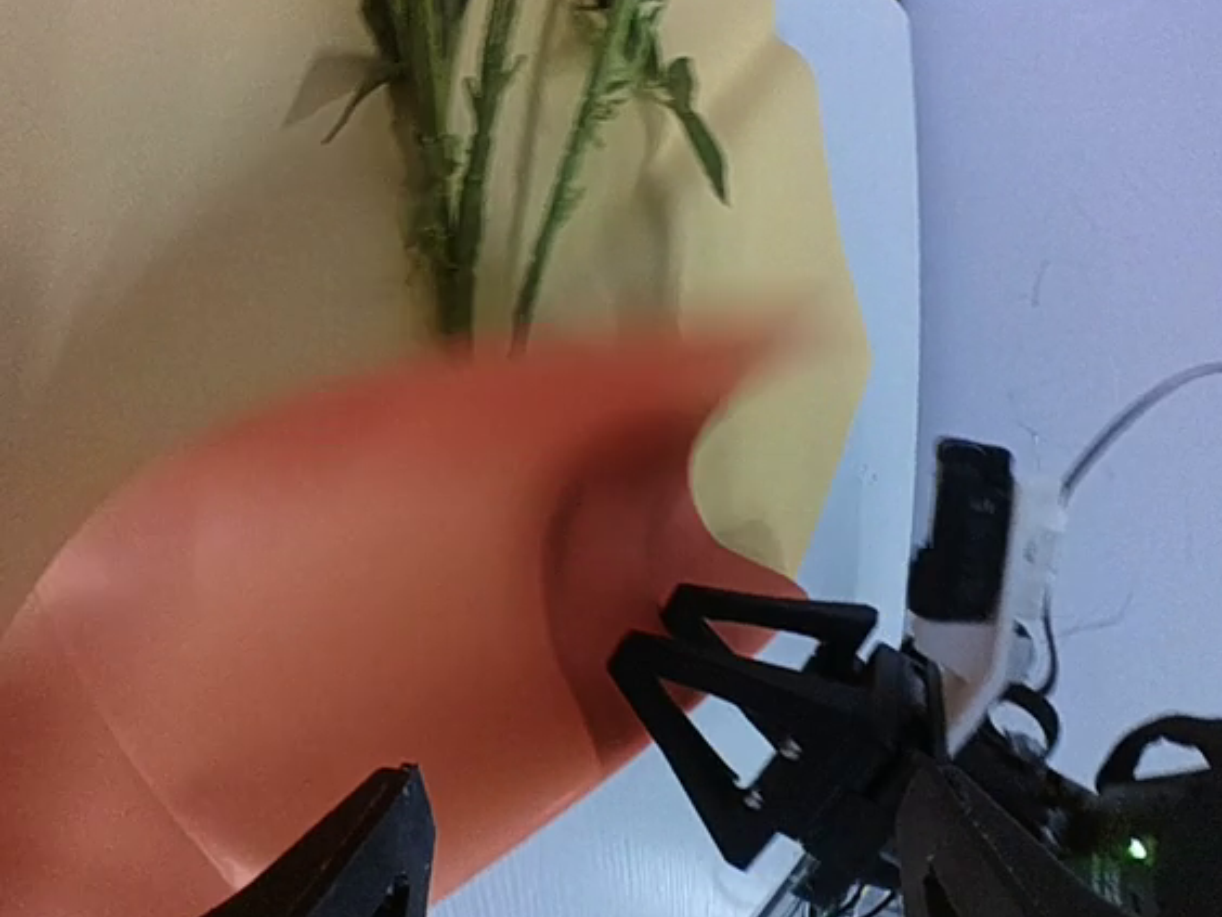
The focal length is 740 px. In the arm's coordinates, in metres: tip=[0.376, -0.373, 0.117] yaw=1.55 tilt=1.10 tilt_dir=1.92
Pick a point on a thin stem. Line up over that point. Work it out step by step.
Thin stem: pixel (590, 118)
Where the gripper would land: (256, 631)
Gap right in the picture ≈ 0.104 m
Gap up in the picture ≈ 0.133 m
Picture right, in the arm's axes = (cos(yaw), sin(yaw)) = (cos(1.55), sin(1.55)) = (0.021, 1.000)
Picture up, in the arm's axes = (-sin(yaw), cos(yaw)) = (-1.000, 0.021)
Move = gap right × picture right + gap up × picture up = 0.104 × (0.021, 1.000) + 0.133 × (-1.000, 0.021) = (-0.131, 0.107) m
Target = tip + move = (0.376, -0.373) + (-0.131, 0.107) = (0.245, -0.266) m
Length of the move = √((-0.131)² + 0.107²) = 0.169 m
Lined up already (within 0.02 m)? 0.169 ≥ 0.02, so no
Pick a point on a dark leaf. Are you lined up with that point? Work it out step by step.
Dark leaf: pixel (705, 146)
Where the gripper would land: (256, 631)
Gap right in the picture ≈ 0.167 m
Gap up in the picture ≈ 0.138 m
Picture right, in the arm's axes = (cos(yaw), sin(yaw)) = (cos(1.55), sin(1.55)) = (0.021, 1.000)
Picture up, in the arm's axes = (-sin(yaw), cos(yaw)) = (-1.000, 0.021)
Move = gap right × picture right + gap up × picture up = 0.167 × (0.021, 1.000) + 0.138 × (-1.000, 0.021) = (-0.134, 0.170) m
Target = tip + move = (0.376, -0.373) + (-0.134, 0.170) = (0.242, -0.203) m
Length of the move = √((-0.134)² + 0.170²) = 0.216 m
Lined up (within 0.02 m)? 0.216 ≥ 0.02, so no
